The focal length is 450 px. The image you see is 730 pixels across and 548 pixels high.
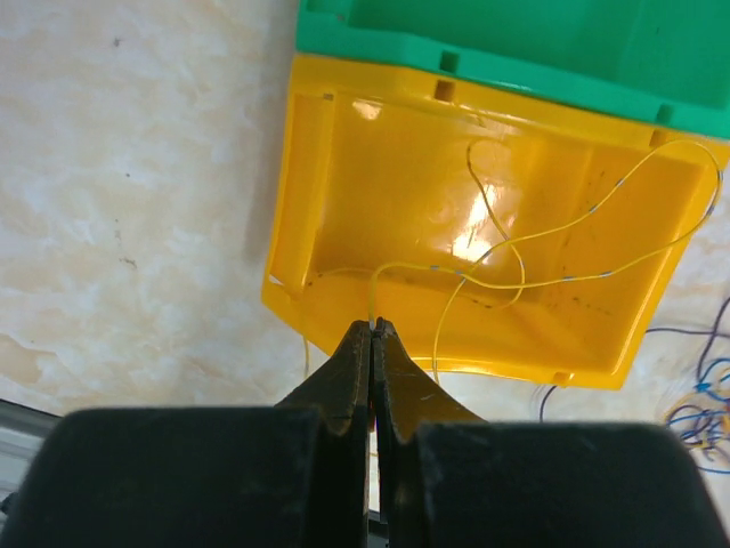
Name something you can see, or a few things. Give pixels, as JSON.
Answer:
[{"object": "yellow bin", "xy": [332, 171]}, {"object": "separate yellow cable", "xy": [550, 234]}]

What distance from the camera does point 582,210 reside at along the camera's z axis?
25.4 centimetres

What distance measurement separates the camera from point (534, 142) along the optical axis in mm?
244

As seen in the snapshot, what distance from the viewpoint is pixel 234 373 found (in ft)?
0.909

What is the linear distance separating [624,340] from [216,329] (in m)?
0.219

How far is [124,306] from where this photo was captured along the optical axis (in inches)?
9.96

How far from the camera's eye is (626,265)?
0.210 meters

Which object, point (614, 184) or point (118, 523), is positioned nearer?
point (118, 523)

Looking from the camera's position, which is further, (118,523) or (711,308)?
(711,308)

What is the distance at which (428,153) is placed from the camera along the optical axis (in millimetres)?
240

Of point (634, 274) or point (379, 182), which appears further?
point (379, 182)

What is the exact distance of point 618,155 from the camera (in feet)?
0.737

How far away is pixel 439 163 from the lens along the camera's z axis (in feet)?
0.796

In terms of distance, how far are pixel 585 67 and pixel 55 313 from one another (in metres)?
0.322

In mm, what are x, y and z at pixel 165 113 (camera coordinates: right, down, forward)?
(-102, -80, 220)

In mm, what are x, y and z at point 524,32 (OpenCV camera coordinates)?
(78, -123, 224)

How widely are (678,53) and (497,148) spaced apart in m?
0.087

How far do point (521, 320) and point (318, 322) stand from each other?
119 mm
